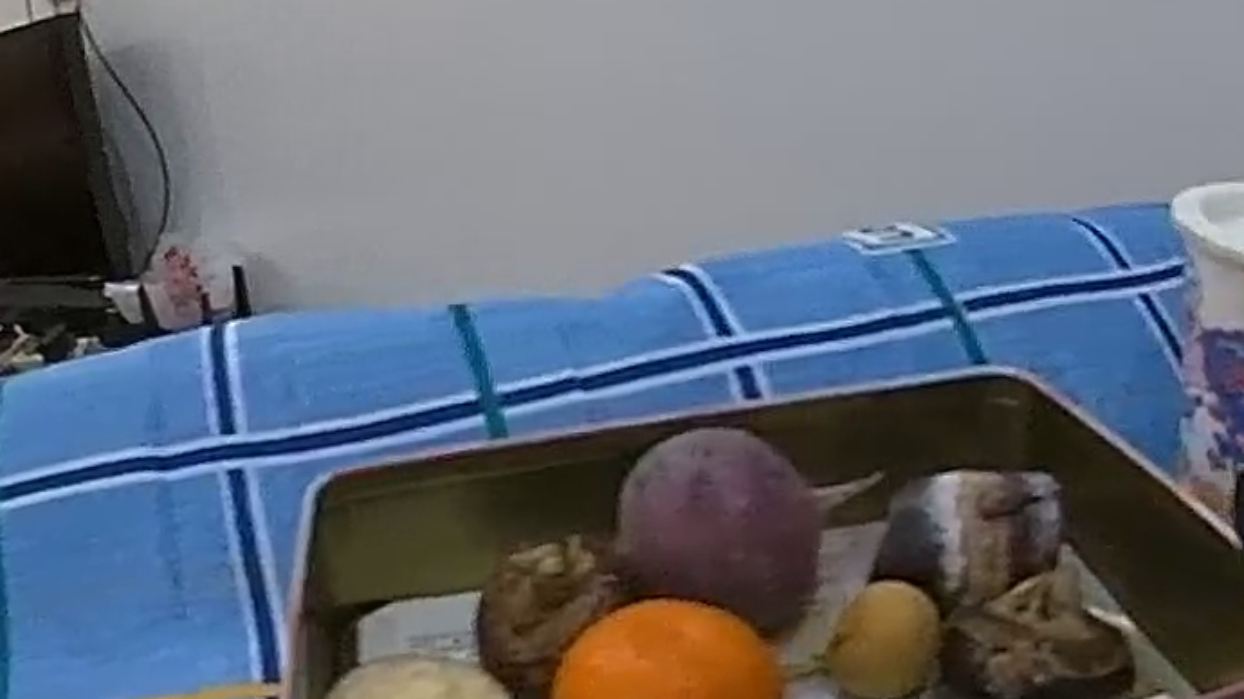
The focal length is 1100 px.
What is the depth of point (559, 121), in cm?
133.2
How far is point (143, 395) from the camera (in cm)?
31.8
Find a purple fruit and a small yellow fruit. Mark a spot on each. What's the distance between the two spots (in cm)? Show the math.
Purple fruit: pixel (716, 512), depth ~ 25.2 cm
Small yellow fruit: pixel (886, 644), depth ~ 24.0 cm
Gap in the image plane ~ 4.7 cm
Depth gap = 25.2 - 24.0 = 1.2 cm
Straight-line distance = sqrt(gap in the image plane**2 + depth gap**2) = sqrt(4.7**2 + 1.2**2) = 4.9 cm
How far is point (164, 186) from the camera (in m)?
1.64
